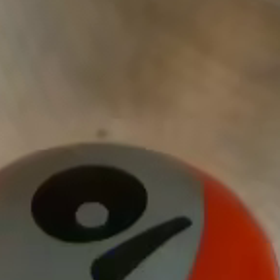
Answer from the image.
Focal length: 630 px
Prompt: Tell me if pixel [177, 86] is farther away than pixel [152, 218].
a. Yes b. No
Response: a.

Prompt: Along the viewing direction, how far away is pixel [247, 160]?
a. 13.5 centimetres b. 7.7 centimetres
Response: a.

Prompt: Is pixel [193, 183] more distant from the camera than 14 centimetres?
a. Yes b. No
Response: b.

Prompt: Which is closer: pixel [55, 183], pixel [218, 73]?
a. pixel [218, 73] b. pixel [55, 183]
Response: b.

